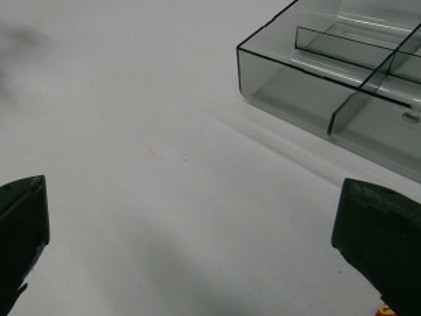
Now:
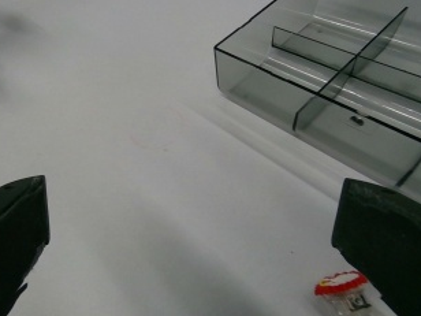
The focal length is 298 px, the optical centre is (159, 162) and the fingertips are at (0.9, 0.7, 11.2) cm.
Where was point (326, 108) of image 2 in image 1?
[365, 108]
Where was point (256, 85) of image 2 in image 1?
[283, 87]
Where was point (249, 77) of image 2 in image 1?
[276, 78]
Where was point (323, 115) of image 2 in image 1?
[361, 116]
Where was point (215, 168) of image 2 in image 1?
[241, 179]
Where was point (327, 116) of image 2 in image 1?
[370, 116]
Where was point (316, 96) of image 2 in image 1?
[358, 92]
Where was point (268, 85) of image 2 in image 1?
[298, 85]
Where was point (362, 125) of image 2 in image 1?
[419, 122]
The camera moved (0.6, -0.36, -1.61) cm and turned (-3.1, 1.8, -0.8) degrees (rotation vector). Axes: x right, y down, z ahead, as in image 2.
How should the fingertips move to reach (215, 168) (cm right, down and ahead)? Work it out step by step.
In image 1: (241, 179)
Lens distortion: small
Without the rotation = (241, 179) rotated by (3.1, -1.8, 0.8) degrees = (231, 164)
Parallax in x = 231 − 215 = 16 px
Pixels from centre = 231 − 159 = 72 px
Depth = (focal length × move right − pixels from centre × move ahead) / parallax = (298 × 0.6 − 72 × (-1.61)) / 16 = (178.8 − (-115.92)) / 16 = 294.72 / 16 = 18.4 cm
Right of the camera = (x − centre x) × depth / focal length = (215 − 159) × 18.4 / 298 = 3.5 cm
Down from the camera = (y − centre y) × depth / focal length = (168 − 162) × 18.4 / 298 = 0.4 cm
From the fingertips = (right, down, depth) − fingertips = (3.5, 0.4, 18.4) − (0.9, 0.7, 11.2) = (2.6, -0.3, 7.2) cm
Between the fingers? no
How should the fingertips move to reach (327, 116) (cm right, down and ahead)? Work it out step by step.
In image 1: (370, 116)
Lens distortion: small
Without the rotation = (370, 116) rotated by (3.1, -1.8, 0.8) degrees = (359, 103)
Parallax in x = 359 − 327 = 32 px
Pixels from centre = 359 − 159 = 200 px
Depth = (focal length × move right − pixels from centre × move ahead) / parallax = (298 × 0.6 − 200 × (-1.61)) / 32 = (178.8 − (-322)) / 32 = 500.8 / 32 = 15.7 cm
Right of the camera = (x − centre x) × depth / focal length = (327 − 159) × 15.7 / 298 = 8.9 cm
Down from the camera = (y − centre y) × depth / focal length = (116 − 162) × 15.7 / 298 = -2.4 cm
From the fingertips = (right, down, depth) − fingertips = (8.9, -2.4, 15.7) − (0.9, 0.7, 11.2) = (8.0, -3.1, 4.5) cm
Between the fingers? no
